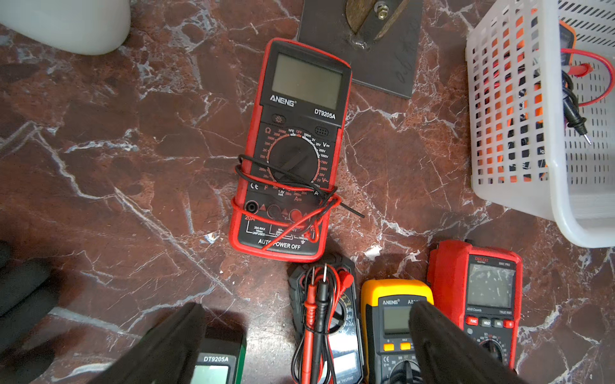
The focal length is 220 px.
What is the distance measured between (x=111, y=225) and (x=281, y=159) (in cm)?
16.0

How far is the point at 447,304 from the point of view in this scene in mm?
216

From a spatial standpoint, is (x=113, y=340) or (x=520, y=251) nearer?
(x=113, y=340)

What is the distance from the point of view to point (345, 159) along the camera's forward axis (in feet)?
0.785

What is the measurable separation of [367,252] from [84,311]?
26.8 cm

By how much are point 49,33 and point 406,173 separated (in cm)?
32.6

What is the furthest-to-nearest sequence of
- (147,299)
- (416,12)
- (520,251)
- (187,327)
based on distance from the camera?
1. (520,251)
2. (416,12)
3. (147,299)
4. (187,327)

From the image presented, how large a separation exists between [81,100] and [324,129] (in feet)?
0.706

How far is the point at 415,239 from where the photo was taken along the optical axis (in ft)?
0.840

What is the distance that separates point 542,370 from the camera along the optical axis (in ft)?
0.962

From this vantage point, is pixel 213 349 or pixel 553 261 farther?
pixel 553 261

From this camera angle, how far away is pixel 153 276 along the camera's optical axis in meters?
0.197

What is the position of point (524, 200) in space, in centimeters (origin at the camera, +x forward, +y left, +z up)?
(19.9, -20.2, -0.9)

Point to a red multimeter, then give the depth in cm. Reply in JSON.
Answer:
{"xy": [292, 150], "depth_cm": 19.3}

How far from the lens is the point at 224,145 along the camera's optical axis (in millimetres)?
212

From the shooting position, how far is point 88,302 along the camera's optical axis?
186 mm

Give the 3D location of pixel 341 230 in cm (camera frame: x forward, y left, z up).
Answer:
(23.7, -3.9, -4.1)

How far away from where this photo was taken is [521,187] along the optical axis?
0.656ft
